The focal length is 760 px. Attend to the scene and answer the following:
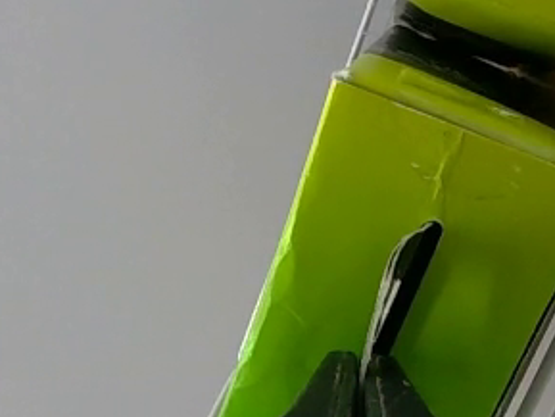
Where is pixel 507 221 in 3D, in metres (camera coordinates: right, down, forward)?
(0.042, 0.002, 0.133)

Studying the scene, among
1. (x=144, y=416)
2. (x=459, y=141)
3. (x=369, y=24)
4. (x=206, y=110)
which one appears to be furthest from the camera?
(x=144, y=416)

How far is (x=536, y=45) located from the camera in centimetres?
17.0

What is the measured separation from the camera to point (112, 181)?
0.442 meters

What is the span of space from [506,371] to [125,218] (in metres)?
0.333

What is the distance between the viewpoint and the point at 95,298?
0.459 m

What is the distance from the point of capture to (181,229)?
1.450 ft

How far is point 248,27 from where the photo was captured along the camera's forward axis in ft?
1.353

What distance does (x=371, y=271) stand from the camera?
0.461ft

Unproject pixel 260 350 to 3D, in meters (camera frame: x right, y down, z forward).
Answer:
(-0.003, 0.028, 0.150)

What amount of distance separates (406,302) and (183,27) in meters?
0.311

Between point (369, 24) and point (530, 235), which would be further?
point (369, 24)

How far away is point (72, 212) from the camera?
449 mm

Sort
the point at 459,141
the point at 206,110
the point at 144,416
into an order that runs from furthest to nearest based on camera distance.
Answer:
the point at 144,416, the point at 206,110, the point at 459,141

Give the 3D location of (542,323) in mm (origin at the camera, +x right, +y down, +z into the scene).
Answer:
(50, 22, 139)

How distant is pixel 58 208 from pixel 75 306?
60mm

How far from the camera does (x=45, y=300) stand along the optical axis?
0.464 m

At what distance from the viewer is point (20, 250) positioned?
18.09 inches

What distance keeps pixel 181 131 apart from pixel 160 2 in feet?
0.223

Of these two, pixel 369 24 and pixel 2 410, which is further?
pixel 2 410

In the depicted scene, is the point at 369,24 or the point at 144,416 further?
the point at 144,416

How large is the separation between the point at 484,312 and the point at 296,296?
36mm

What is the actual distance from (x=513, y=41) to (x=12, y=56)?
13.00 inches
